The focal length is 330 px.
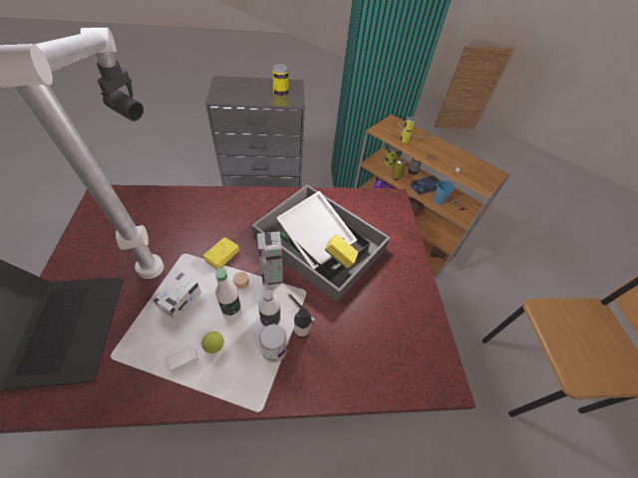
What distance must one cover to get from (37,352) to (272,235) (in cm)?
72.8

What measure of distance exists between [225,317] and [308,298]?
269mm

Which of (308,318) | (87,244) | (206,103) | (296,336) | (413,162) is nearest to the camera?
(308,318)

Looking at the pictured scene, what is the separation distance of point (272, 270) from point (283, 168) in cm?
121.3

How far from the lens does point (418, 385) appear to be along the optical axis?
956 mm

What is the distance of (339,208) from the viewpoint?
128.2 centimetres

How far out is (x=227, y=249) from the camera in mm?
1161

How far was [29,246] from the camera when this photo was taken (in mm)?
2096

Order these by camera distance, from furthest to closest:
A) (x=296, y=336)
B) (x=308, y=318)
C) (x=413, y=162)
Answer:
(x=413, y=162) → (x=296, y=336) → (x=308, y=318)

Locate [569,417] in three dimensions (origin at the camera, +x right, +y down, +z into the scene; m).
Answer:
(1.278, 0.912, 1.692)

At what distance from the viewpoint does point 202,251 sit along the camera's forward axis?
1193 mm

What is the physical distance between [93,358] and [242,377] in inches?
16.51

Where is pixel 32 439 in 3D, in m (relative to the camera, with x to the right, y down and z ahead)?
(-1.272, 0.892, 1.474)

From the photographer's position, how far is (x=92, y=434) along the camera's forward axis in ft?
4.925

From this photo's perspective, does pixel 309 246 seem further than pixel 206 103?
No

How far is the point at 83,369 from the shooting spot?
907mm

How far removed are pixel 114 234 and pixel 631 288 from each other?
2.148 m

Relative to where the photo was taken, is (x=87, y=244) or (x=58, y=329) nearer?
(x=58, y=329)

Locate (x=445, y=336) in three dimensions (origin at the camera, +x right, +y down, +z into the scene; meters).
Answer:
(0.401, 0.309, 1.057)

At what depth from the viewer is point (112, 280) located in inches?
42.60

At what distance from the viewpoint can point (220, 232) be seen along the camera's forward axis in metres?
1.252

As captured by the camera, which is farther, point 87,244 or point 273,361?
point 87,244

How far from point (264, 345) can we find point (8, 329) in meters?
0.715
